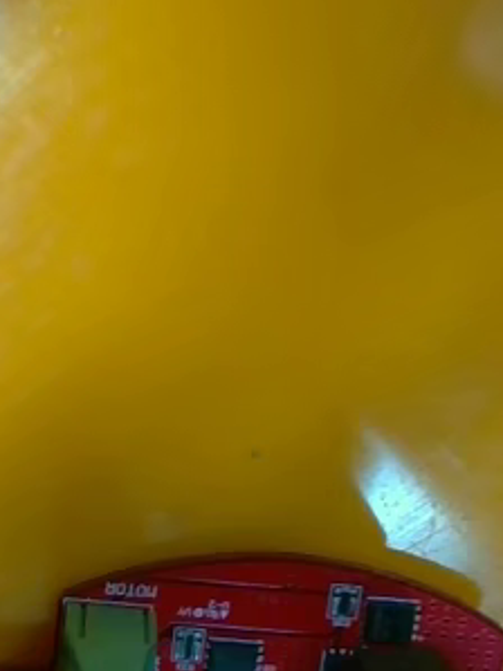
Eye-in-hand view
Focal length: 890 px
Camera distance of the point at 43,517?

0.100 m

Find the distance between the point at 416,66 and the camera.

0.087 m

Estimate the distance between the camera and the point at 77,411.

0.096 m

what depth is the point at 162,584 at

0.105 m

distance from camera to the point at 115,490?

0.100 m

From this vantage point, how far off is the point at 221,611?

0.107 m

